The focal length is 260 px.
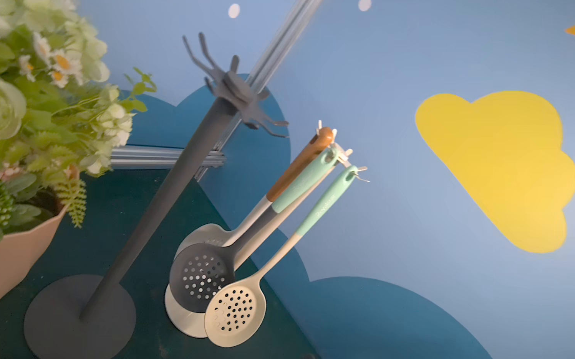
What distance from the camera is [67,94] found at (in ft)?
0.868

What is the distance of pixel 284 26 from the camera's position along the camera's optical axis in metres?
0.637

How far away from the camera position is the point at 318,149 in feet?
1.037

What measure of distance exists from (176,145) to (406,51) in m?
0.560

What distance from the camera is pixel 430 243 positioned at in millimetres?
557

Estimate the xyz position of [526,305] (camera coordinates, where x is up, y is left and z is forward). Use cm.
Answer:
(-23.2, -46.8, 49.2)

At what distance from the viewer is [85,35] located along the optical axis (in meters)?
0.249

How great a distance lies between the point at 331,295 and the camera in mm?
664

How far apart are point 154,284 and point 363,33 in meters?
0.633

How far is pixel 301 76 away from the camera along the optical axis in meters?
0.654

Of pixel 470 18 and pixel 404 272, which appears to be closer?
pixel 470 18

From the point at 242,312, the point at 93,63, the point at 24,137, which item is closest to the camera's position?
the point at 24,137

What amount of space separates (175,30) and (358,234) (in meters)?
0.537

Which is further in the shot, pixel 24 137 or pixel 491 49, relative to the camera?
pixel 491 49

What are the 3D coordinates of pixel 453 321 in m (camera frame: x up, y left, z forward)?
(-0.295, -0.366, 0.547)

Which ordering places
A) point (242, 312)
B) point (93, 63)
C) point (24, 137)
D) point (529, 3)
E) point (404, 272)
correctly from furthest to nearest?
point (404, 272)
point (529, 3)
point (242, 312)
point (93, 63)
point (24, 137)

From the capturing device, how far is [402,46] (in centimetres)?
55.9

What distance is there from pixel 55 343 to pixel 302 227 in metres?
0.358

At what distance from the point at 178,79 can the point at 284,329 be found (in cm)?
58.3

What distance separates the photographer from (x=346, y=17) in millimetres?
601

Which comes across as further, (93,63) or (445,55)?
(445,55)

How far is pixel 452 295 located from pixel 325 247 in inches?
11.46

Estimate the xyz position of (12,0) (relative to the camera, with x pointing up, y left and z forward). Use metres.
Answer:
(0.132, 0.220, 0.219)
